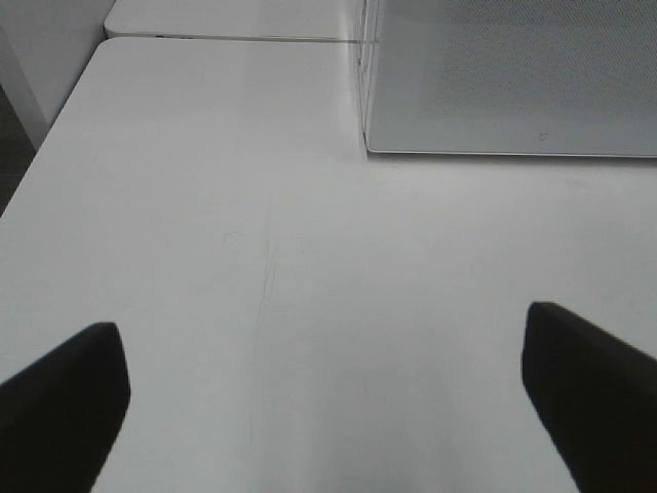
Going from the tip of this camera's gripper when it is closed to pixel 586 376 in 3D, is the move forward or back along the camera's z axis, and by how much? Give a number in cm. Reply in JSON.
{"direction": "back", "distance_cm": 2.4}

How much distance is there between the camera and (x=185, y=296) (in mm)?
419

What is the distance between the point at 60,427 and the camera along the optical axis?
3.67 inches

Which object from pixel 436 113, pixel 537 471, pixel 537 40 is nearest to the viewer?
pixel 537 471

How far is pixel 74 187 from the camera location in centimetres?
49.9

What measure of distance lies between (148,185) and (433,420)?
1.117 ft

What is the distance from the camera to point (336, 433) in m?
0.347

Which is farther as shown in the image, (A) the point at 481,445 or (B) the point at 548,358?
(A) the point at 481,445

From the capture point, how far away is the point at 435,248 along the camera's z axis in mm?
460

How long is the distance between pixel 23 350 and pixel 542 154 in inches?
19.88

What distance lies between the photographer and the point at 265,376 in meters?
0.374

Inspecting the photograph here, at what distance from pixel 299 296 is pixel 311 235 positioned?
0.220 ft

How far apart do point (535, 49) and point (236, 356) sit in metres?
0.357

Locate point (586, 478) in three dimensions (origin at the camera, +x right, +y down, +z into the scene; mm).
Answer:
(50, 49, 99)

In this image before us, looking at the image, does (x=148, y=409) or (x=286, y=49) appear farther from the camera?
(x=286, y=49)

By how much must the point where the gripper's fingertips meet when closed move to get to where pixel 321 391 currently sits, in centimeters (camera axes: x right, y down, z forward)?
(-0.3, 8.9, 24.6)

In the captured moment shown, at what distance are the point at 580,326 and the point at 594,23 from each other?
1.340 feet

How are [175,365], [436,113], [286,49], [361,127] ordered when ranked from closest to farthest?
[175,365]
[436,113]
[361,127]
[286,49]

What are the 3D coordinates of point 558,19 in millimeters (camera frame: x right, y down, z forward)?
(191, -169, 421)

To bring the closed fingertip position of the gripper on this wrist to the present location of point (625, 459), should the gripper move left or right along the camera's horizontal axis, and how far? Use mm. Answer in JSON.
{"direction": "right", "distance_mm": 50}

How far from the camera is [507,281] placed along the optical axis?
43.6 cm

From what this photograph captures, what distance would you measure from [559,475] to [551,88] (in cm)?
32.5

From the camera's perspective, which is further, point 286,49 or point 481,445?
point 286,49

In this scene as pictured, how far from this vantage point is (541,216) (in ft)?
1.601

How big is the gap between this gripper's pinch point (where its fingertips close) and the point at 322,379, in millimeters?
266

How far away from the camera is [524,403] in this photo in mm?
366

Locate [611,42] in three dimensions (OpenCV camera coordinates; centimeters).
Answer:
(24.3, -15.5, 43.7)
